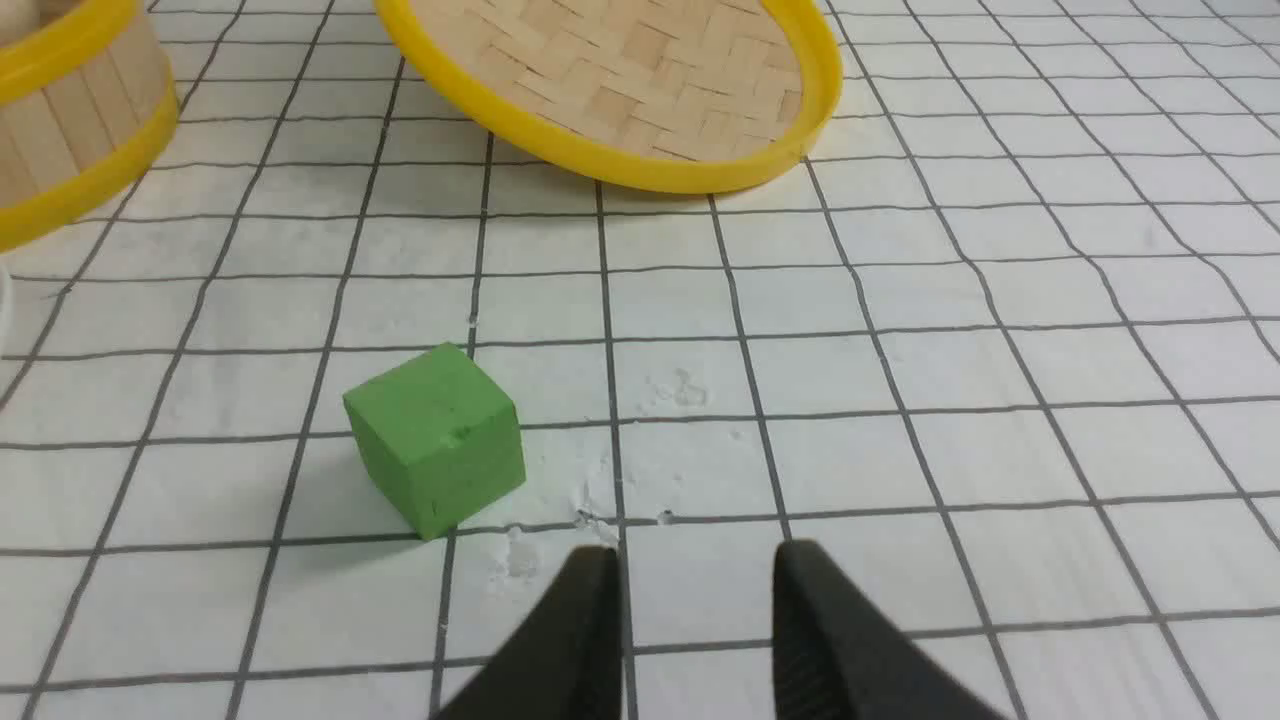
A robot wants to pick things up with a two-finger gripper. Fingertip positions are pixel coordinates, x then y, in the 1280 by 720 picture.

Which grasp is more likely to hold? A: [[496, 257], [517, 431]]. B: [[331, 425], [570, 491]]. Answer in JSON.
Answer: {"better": "B", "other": "finger_hits_object"}

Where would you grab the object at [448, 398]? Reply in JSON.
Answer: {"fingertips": [[353, 516], [523, 415]]}

